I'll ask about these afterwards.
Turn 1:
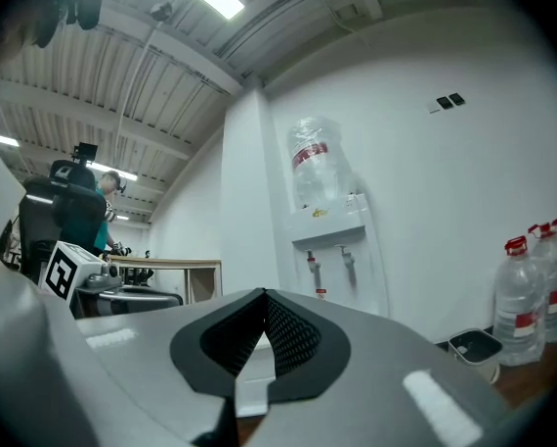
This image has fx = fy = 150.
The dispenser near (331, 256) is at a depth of forty-seven centimetres.
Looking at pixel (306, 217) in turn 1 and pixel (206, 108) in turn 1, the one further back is pixel (206, 108) in turn 1.
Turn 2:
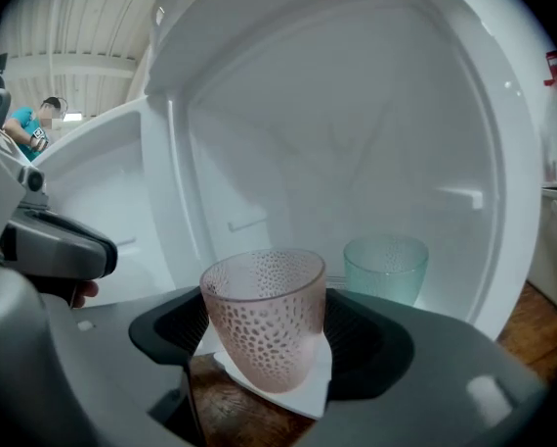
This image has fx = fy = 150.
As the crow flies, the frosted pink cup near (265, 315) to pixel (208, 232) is twelve centimetres.
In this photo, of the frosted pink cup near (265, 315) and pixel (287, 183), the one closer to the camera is the frosted pink cup near (265, 315).
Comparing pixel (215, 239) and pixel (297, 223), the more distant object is pixel (297, 223).
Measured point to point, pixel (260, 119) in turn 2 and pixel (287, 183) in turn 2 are twelve centimetres apart.
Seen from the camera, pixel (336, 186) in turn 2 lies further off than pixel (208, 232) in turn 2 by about seven centimetres.
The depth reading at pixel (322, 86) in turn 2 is eighteen centimetres.
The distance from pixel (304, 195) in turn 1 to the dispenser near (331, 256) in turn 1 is twenty-six centimetres.
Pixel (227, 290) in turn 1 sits one hundred centimetres from the camera.
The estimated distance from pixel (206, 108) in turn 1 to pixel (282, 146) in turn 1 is one hundred seventy-six centimetres.
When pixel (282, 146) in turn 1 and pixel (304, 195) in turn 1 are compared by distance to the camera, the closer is pixel (304, 195) in turn 1.
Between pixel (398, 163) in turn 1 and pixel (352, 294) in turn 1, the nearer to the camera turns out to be pixel (352, 294) in turn 1.
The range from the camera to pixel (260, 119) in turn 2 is twenty-one centimetres.
